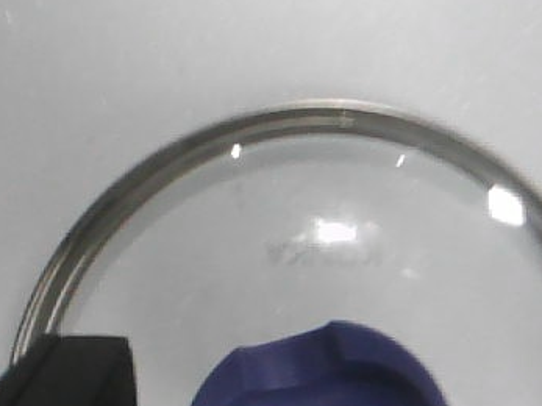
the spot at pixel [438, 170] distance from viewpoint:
0.216 m
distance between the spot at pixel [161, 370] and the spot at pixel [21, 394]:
0.130 m
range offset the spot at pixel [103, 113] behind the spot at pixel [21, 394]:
0.132 m
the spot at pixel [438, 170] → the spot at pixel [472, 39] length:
0.039 m
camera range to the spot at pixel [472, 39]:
0.216 m
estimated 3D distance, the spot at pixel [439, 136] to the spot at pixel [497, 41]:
0.032 m
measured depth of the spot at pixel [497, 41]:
0.215 m
